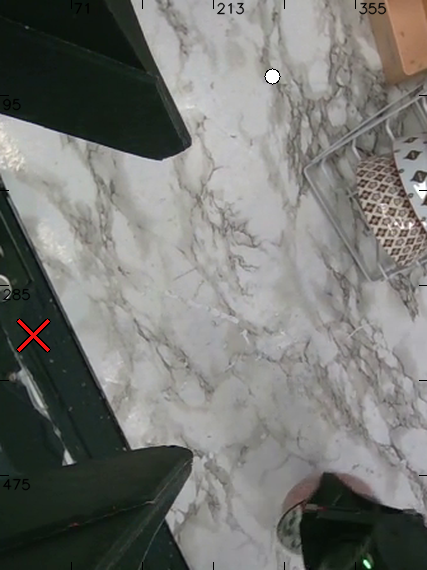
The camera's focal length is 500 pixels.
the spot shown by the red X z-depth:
557 millimeters
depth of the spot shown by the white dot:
544 millimeters
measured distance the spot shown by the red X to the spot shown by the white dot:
380 millimeters
